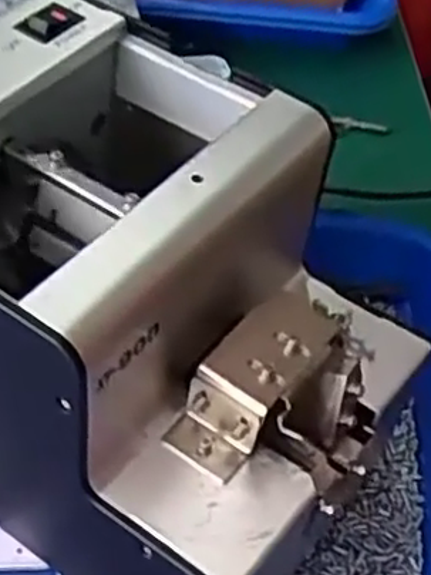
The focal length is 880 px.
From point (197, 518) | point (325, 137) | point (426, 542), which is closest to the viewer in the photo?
point (197, 518)

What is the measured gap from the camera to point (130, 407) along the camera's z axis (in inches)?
10.84

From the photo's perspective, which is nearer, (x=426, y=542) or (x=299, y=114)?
(x=299, y=114)

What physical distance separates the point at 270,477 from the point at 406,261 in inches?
7.55

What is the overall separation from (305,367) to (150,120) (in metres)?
0.11

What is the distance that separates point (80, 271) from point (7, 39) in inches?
4.22

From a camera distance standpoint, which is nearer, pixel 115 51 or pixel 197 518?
pixel 197 518

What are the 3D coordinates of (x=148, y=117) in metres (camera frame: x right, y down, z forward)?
(-0.024, -0.060, 0.326)

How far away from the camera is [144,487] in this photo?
262mm

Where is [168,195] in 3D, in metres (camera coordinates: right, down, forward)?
(-0.014, -0.026, 0.255)

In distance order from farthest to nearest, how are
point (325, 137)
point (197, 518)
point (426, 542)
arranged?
point (426, 542) → point (325, 137) → point (197, 518)

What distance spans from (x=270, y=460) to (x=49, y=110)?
5.33 inches

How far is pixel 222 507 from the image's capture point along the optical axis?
10.33 inches

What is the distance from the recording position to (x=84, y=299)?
0.23m

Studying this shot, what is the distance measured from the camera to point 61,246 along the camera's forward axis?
288 millimetres

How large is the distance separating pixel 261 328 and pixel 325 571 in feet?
0.38

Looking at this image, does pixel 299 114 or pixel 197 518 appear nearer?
pixel 197 518

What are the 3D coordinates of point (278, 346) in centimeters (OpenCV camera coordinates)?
(1.9, 1.9, 27.8)

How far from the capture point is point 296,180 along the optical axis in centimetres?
28.8

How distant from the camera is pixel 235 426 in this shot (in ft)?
0.88

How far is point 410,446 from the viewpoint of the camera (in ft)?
1.25

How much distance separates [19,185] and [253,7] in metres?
0.27

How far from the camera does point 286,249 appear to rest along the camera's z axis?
316 mm
